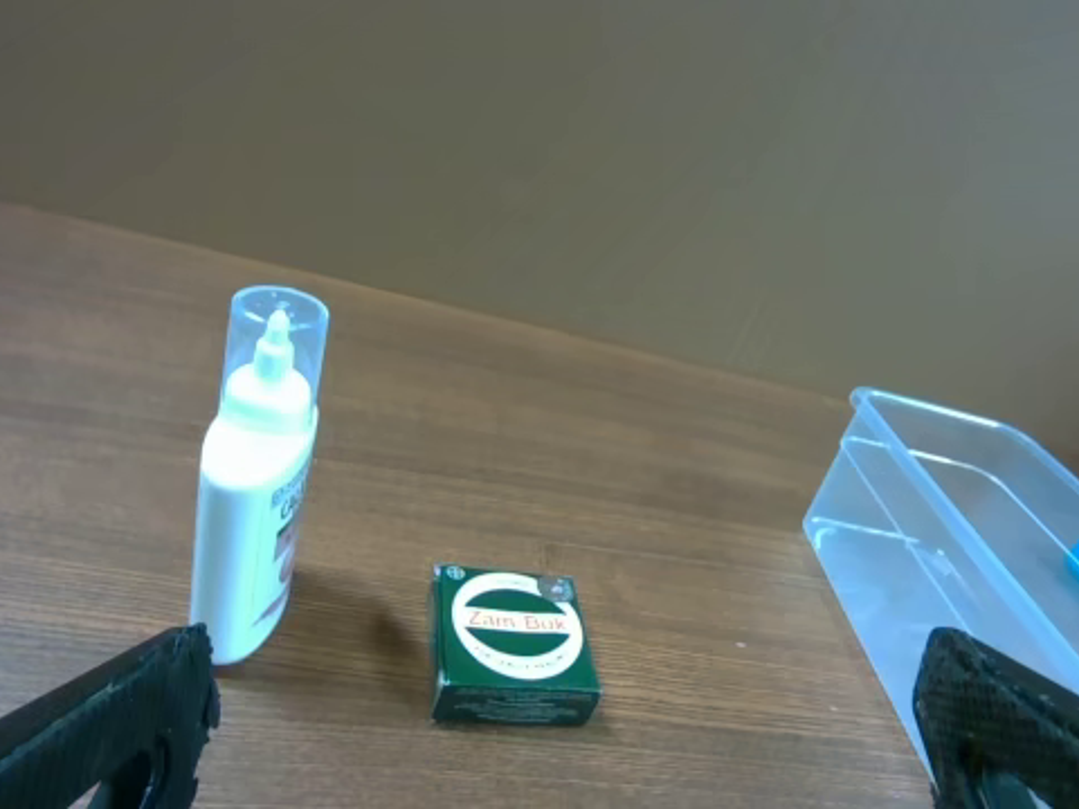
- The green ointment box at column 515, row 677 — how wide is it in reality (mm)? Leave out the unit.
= 63
